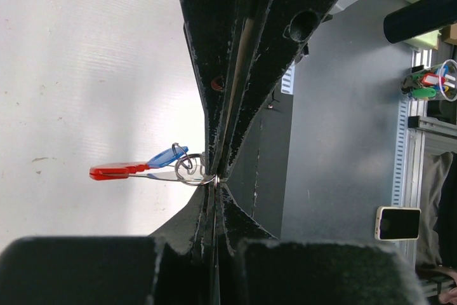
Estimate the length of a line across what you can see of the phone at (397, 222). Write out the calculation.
True size ~ 7.6 cm
Edge pixels: (396, 239), (398, 208)
Size in the image = sqrt((398 - 396)**2 + (239 - 208)**2) = 31 px
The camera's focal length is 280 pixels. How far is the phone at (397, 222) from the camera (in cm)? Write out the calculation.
Distance from the camera = focal length * true size / size in the image = 280 * 7.6 / 31 = 68.6 cm
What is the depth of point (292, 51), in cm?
8.8
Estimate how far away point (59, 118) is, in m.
0.347
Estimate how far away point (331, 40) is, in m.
0.558
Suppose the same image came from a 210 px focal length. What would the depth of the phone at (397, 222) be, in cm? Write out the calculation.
Distance from the camera = focal length * true size / size in the image = 210 * 7.6 / 31 = 51.5 cm
